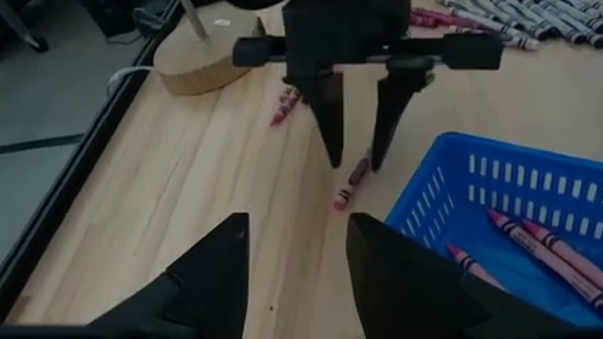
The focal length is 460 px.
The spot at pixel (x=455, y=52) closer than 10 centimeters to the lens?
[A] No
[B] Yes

[A] No

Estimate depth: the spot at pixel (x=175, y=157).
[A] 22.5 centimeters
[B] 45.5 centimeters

[B] 45.5 centimeters

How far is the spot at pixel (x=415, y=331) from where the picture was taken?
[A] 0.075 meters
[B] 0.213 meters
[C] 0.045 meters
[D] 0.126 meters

[A] 0.075 meters

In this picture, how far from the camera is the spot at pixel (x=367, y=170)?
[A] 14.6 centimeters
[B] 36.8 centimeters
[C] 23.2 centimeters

[B] 36.8 centimeters

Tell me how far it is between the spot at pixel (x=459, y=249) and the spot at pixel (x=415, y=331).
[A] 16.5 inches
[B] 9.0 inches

[B] 9.0 inches

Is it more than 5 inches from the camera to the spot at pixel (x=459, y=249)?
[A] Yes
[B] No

[A] Yes

